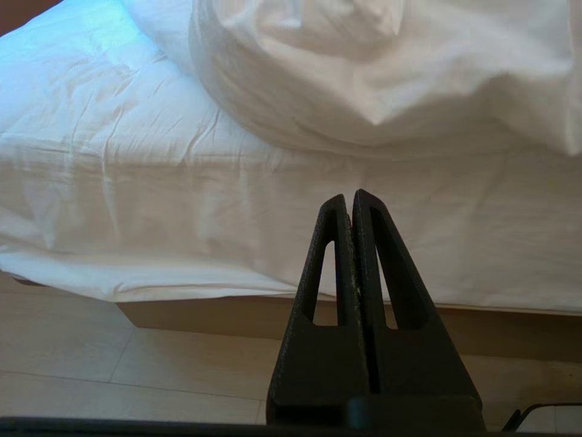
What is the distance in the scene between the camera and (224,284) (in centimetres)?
56.9

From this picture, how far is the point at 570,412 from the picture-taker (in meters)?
0.549

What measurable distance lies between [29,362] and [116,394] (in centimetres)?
24.3

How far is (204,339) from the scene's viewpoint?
2.852 ft

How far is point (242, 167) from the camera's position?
0.448m

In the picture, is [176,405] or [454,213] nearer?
[454,213]

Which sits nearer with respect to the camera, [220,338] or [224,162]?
[224,162]

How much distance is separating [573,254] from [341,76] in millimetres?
324

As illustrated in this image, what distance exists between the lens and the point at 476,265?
460 millimetres

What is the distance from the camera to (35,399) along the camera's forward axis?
845mm

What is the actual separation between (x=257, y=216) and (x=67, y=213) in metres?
0.281

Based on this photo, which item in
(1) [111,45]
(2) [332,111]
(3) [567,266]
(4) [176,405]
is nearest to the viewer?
(2) [332,111]

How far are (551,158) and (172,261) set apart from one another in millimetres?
490

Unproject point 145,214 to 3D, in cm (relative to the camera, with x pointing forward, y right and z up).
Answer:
(53.5, -19.1, 0.5)

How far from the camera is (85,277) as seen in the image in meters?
0.631

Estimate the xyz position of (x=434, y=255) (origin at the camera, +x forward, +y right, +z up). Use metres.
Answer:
(0.465, 0.172, -0.045)

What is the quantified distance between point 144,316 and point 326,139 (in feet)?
2.125

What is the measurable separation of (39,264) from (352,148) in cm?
54.4

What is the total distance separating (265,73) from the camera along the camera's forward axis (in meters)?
0.333

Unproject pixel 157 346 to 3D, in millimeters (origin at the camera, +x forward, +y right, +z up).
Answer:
(876, -289, -279)

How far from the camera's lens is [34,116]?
20.36 inches

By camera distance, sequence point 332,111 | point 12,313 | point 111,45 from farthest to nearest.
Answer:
1. point 12,313
2. point 111,45
3. point 332,111

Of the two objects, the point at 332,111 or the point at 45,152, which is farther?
the point at 45,152
